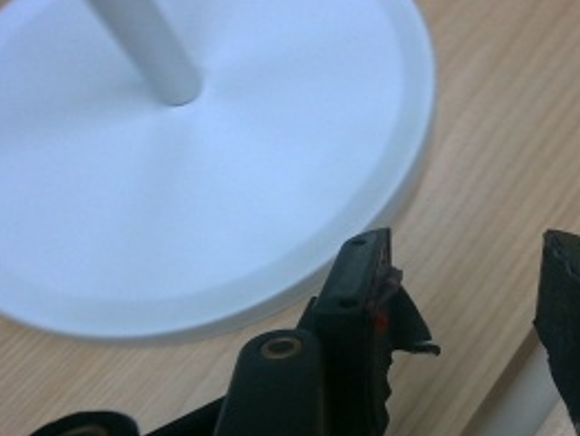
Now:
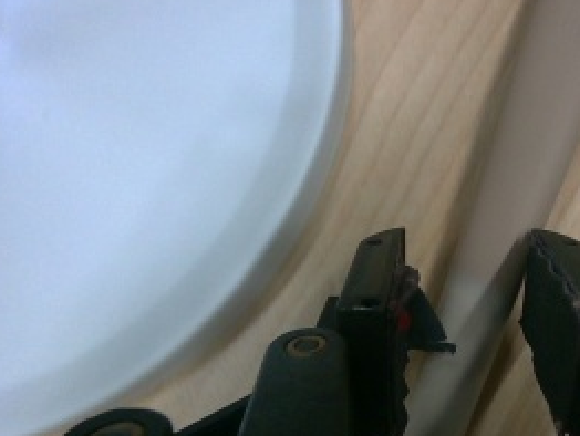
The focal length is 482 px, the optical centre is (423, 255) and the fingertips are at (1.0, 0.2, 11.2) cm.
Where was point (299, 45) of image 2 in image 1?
[404, 97]
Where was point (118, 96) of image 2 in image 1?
[278, 120]
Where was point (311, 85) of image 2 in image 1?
[409, 121]
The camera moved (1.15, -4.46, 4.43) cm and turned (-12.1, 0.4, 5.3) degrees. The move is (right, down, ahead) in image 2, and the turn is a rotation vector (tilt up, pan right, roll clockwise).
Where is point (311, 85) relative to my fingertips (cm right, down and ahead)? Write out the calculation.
Match in image 1: (409, 121)
Lens distortion: small
Without the rotation = (409, 121) rotated by (12.1, -0.4, -5.3) degrees = (386, 5)
Shift in y = 5 - 85 = -80 px
Pixels from centre = 5 - 255 = -250 px
Depth = (focal length * move down - pixels from centre * move ahead) / shift = (482 * (-4.46) - (-250) * 4.43) / (-80) = (-2149.72 - (-1107.5)) / (-80) = -1042.22 / (-80) = 13.0 cm
Right of the camera = (x - centre x) * depth / focal length = (311 - 423) * 13.0 / 482 = -3.0 cm
Down from the camera = (y - centre y) * depth / focal length = (85 - 255) * 13.0 / 482 = -4.6 cm
From the fingertips = (right, down, depth) - fingertips = (-3.0, -4.6, 13.0) - (1.0, 0.2, 11.2) = (-4.0, -4.8, 1.8) cm
Between the fingers? no
